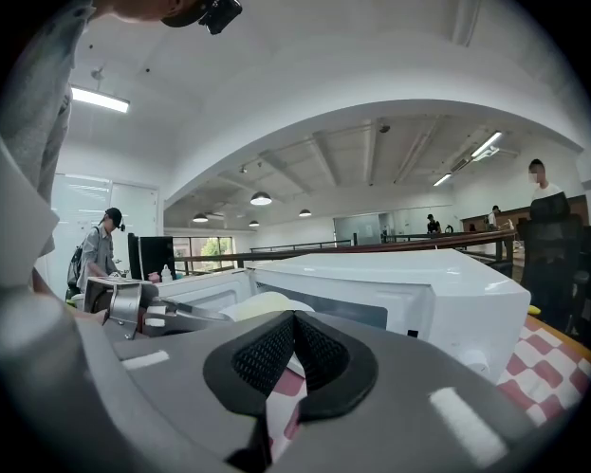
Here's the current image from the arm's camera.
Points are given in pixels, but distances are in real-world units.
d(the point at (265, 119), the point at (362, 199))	206.5 inches
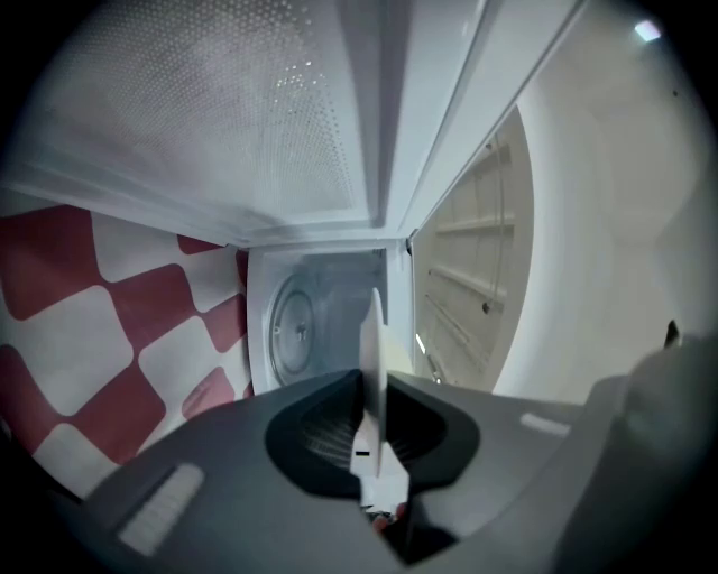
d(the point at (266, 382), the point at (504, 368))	79.0 inches
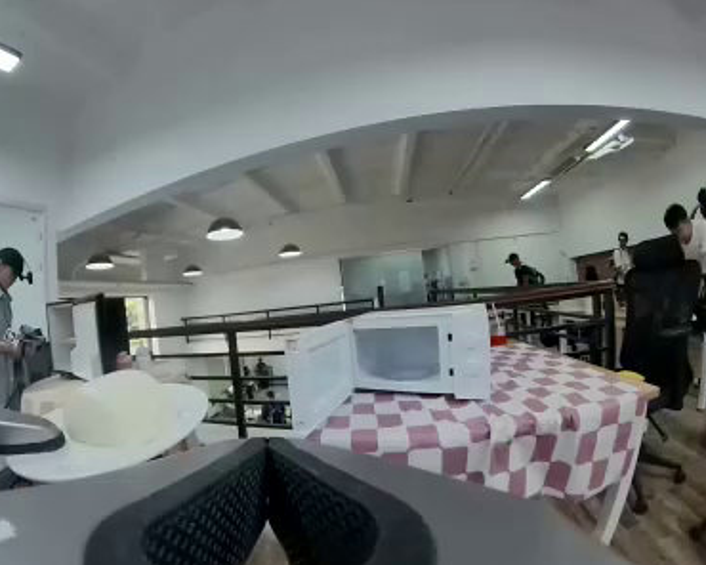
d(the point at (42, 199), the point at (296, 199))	190.8 inches
